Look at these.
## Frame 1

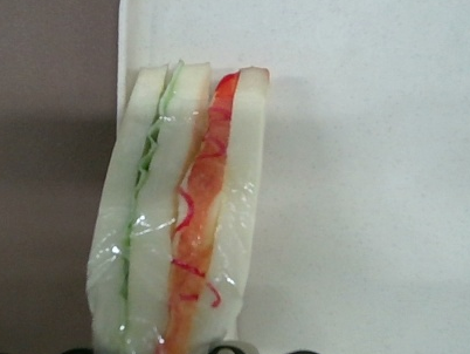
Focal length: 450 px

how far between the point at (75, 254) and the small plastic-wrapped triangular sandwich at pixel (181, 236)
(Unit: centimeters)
9.9
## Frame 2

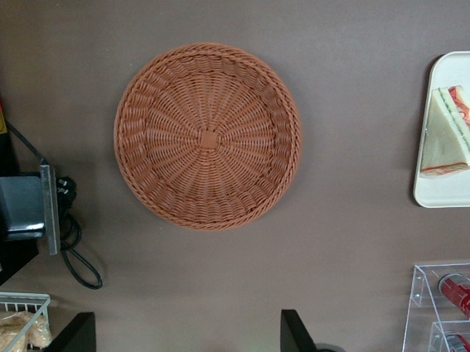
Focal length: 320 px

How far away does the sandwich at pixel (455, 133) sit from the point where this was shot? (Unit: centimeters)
48.5
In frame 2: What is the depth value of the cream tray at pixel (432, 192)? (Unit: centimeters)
58.1
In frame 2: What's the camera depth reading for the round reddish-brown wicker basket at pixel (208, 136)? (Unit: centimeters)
54.3
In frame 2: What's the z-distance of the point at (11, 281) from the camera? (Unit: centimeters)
62.8
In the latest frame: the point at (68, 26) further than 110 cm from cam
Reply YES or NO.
NO.
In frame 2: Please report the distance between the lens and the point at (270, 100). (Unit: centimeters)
51.1
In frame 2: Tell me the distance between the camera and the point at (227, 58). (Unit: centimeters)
47.6
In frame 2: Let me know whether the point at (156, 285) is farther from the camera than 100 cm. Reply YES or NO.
NO.
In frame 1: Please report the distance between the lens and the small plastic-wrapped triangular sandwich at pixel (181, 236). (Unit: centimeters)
13.2
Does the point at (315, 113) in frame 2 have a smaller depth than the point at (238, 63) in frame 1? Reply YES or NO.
NO.
